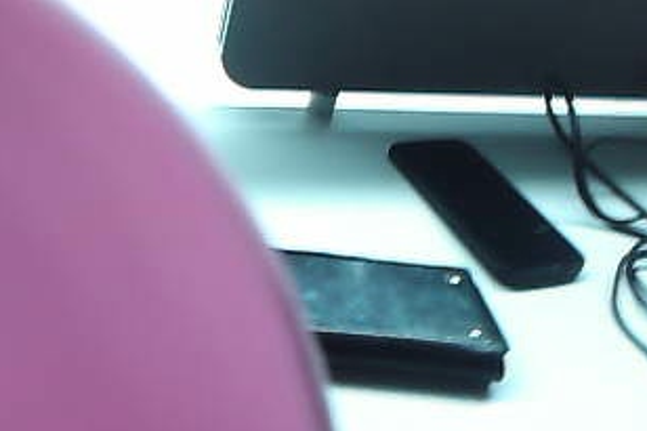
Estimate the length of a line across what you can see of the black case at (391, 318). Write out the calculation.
Physical size: about 7.6 cm
Edge pixels: (384, 384), (398, 263)
Apparent size = sqrt((398 - 384)^2 + (384 - 263)^2) = 122 px
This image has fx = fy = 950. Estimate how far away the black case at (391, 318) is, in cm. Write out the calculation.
Distance from the camera = focal length * physical size / apparent size = 950 * 7.6 / 122 = 59.2 cm
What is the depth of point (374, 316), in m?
0.549
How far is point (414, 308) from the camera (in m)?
0.562
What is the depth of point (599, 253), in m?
0.714
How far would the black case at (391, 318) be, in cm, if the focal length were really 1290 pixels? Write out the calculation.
Distance from the camera = focal length * physical size / apparent size = 1290 * 7.6 / 122 = 80.4 cm
